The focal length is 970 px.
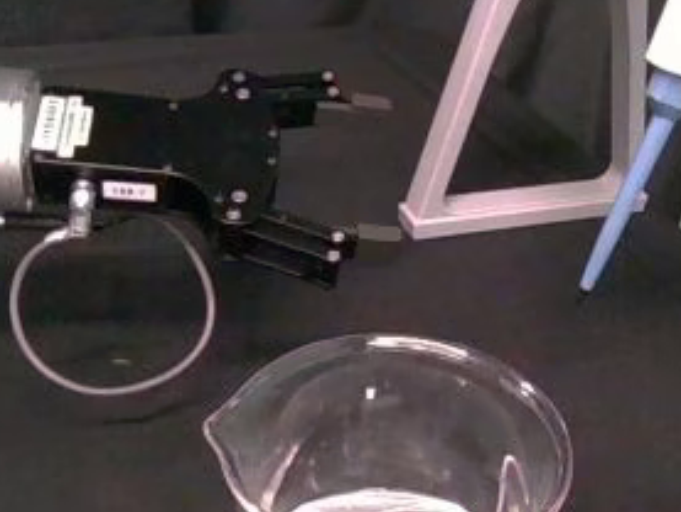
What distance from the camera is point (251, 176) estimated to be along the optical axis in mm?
401

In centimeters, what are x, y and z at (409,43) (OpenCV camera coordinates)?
(6.0, -17.9, 84.2)

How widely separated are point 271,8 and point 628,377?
0.497 meters

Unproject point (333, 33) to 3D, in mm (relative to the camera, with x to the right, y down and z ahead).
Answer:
(-5, -188, 853)

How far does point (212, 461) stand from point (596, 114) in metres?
0.656

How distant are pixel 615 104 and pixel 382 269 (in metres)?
0.181

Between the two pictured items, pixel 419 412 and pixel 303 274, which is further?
pixel 303 274

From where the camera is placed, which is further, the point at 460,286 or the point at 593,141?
the point at 593,141

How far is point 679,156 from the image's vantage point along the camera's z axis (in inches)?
36.16

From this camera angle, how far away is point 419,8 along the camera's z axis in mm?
878

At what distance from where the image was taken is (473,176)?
25.61 inches

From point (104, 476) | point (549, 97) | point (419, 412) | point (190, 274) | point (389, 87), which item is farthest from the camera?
point (549, 97)

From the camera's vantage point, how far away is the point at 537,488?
264mm

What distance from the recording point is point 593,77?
92.4 cm

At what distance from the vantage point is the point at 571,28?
0.895 m

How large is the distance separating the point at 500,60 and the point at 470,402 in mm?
662

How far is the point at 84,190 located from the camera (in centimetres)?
39.3
